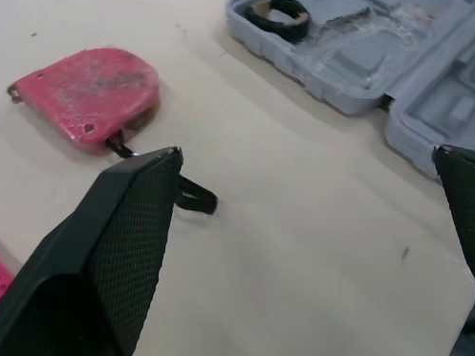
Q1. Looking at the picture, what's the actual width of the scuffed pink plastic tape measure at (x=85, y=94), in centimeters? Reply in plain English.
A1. It measures about 5.6 cm.

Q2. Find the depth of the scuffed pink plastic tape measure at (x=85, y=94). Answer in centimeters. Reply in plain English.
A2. The depth is 18.3 cm.

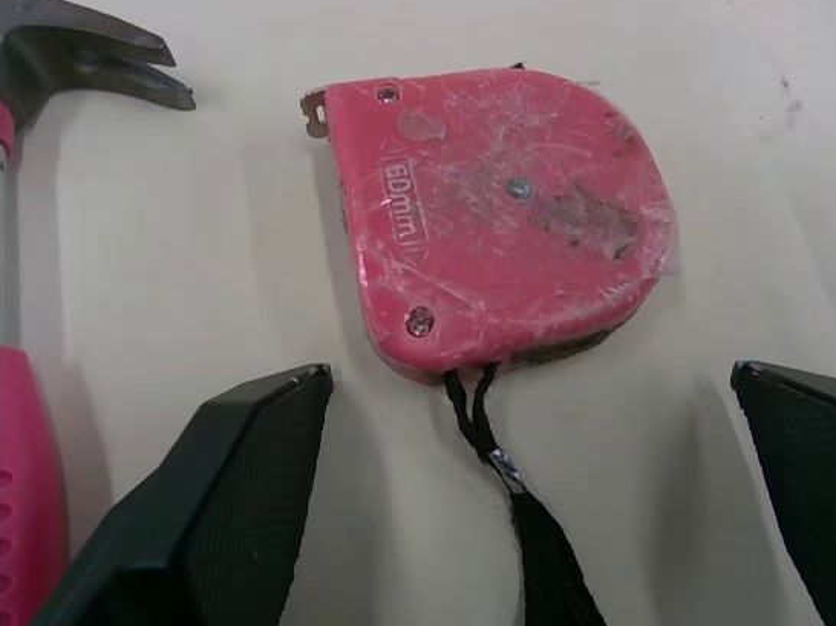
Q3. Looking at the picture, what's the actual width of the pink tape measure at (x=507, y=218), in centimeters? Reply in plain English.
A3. It measures about 5.6 cm.

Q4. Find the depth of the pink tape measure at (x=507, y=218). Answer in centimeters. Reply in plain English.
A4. The depth is 10.0 cm.

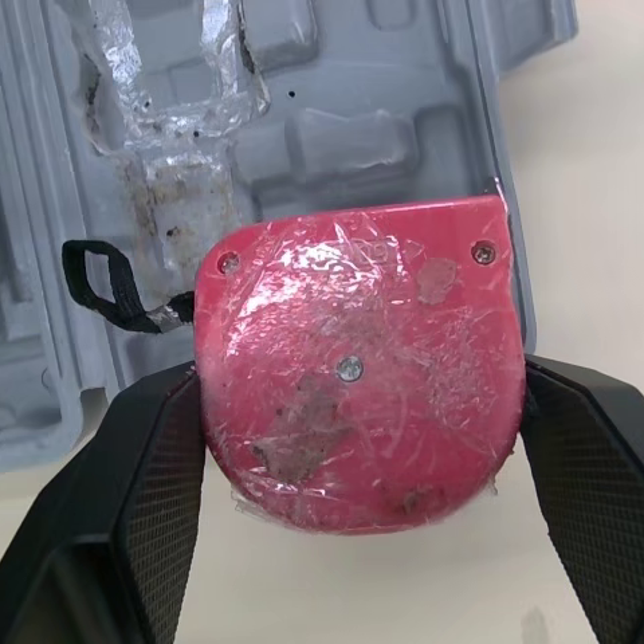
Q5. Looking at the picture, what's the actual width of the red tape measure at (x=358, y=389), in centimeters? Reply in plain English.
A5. It measures about 5.5 cm.

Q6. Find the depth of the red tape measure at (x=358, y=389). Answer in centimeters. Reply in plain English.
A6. The depth is 8.9 cm.

